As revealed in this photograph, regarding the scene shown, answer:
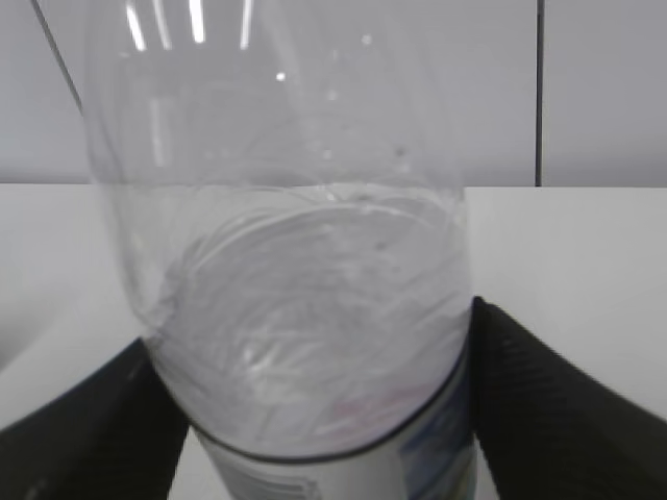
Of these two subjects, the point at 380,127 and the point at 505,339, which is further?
the point at 380,127

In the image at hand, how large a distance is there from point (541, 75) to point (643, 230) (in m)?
0.123

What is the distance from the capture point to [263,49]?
372 millimetres

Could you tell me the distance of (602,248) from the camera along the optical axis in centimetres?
29.6

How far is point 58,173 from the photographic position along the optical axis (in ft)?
1.905

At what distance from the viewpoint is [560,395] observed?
7.9 cm

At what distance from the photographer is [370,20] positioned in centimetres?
36.1

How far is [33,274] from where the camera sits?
1.330 feet

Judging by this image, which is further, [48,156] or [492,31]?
[48,156]

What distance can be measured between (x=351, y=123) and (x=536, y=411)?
31.4 centimetres

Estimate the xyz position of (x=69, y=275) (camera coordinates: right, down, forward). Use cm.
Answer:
(-20.4, 3.4, 39.4)

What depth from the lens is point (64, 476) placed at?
0.064 meters

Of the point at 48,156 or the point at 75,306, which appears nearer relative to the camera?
the point at 75,306

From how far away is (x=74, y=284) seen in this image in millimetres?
381

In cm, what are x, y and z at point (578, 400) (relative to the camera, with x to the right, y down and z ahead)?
(3.6, 2.5, 7.7)

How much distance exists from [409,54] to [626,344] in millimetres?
237

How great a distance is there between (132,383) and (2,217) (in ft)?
1.737

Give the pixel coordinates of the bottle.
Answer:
[303, 293]
